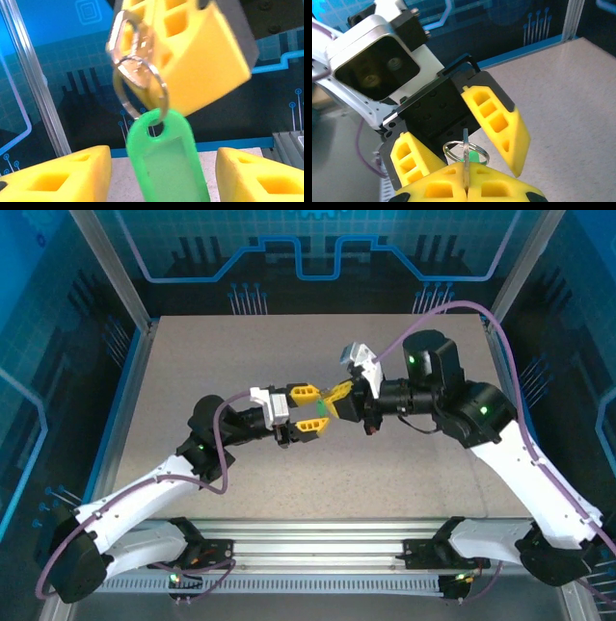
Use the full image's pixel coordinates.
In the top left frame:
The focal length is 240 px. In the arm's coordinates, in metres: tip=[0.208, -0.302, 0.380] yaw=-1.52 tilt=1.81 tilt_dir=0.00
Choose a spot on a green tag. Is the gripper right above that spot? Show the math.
Green tag: at (170, 168)
Where the gripper would land: (162, 160)
Offset right in the picture ≈ 0.004 m
Offset up in the picture ≈ -0.014 m
Picture right, in the arm's axes = (cos(yaw), sin(yaw)) = (cos(-1.52), sin(-1.52)) = (0.051, -0.999)
Picture up, in the arm's axes = (-sin(yaw), cos(yaw)) = (0.999, 0.051)
Move = offset right * picture right + offset up * picture up = 0.004 * (0.051, -0.999) + (-0.014) * (0.999, 0.051) = (-0.014, -0.005) m
Goal = tip + move = (0.208, -0.302) + (-0.014, -0.005) = (0.194, -0.307) m
Distance to move = sqrt((-0.014)^2 + (-0.005)^2) = 0.015 m
Lined up (within 0.02 m)? 0.015 < 0.02, so yes
